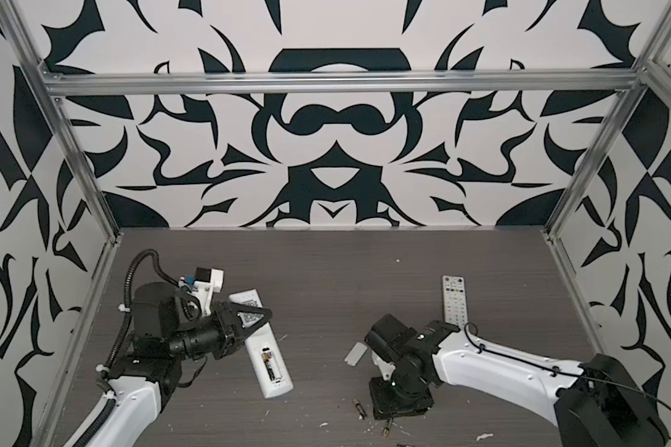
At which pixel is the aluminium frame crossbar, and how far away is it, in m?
(53, 82), 0.939 m
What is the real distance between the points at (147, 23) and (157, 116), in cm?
19.1
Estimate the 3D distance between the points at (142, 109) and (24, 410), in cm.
66.4
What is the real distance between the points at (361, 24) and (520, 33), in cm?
30.6
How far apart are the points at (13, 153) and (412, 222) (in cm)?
93.1
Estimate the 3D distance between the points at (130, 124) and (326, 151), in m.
0.446
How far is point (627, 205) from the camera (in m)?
0.996
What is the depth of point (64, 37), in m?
0.893
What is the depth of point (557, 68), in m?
0.955
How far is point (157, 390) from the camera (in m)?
0.603
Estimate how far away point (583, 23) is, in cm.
88.0
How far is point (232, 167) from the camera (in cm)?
112.3
